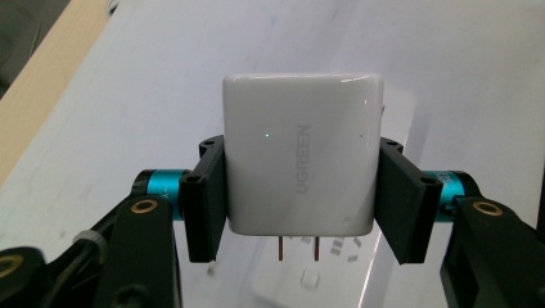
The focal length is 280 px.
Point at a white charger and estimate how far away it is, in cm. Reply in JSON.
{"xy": [303, 117], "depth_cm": 8.5}
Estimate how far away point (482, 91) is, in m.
0.291
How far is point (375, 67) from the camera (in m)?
0.309
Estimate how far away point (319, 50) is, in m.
0.320
